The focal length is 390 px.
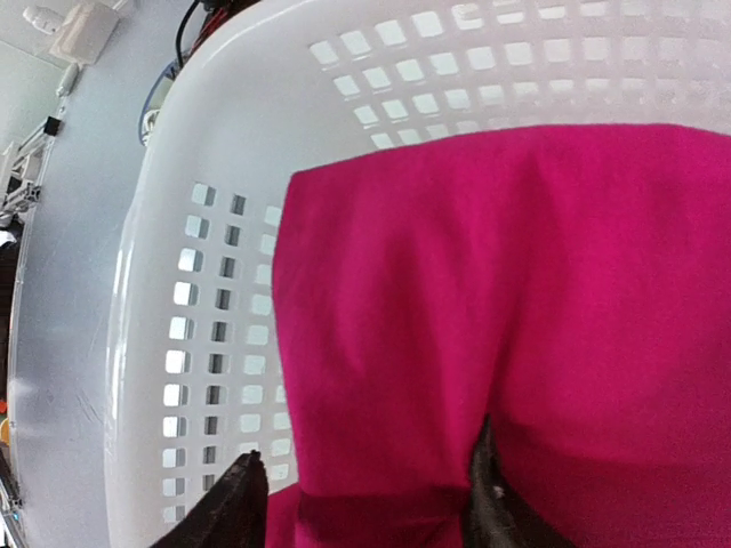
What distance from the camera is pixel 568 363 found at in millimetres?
84

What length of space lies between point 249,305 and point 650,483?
13.3 centimetres

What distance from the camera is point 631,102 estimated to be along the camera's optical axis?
0.267 ft

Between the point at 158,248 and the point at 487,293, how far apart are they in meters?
0.09

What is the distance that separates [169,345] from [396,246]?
75mm

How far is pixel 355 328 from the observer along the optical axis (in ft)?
0.32

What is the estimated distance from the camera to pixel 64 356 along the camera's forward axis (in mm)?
326

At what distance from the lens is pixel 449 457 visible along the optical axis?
8.5cm

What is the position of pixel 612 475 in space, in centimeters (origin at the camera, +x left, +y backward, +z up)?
(-6.2, -7.3, -4.9)

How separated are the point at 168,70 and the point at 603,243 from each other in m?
0.37

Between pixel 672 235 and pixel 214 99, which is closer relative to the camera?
pixel 672 235

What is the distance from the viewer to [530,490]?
0.265 ft

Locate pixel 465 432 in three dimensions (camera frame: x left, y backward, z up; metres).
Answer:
(-0.025, -0.086, -0.037)

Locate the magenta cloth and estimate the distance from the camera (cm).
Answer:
(514, 287), 9.0 cm

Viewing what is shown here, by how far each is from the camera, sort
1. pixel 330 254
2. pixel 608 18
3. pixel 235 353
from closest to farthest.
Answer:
pixel 608 18, pixel 330 254, pixel 235 353

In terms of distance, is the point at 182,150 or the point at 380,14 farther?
the point at 182,150

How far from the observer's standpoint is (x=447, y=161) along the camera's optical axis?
98mm

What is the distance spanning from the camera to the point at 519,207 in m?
0.09
